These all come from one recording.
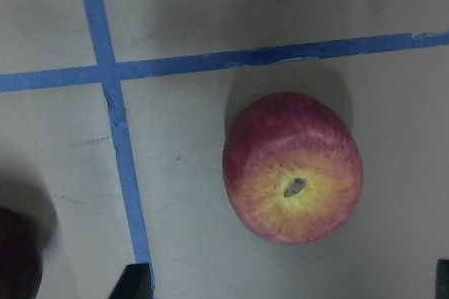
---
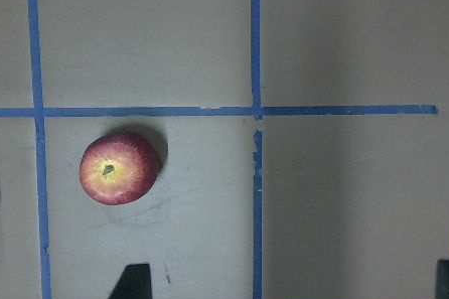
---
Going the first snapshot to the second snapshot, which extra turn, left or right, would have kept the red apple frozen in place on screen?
left
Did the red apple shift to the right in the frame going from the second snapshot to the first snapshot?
yes
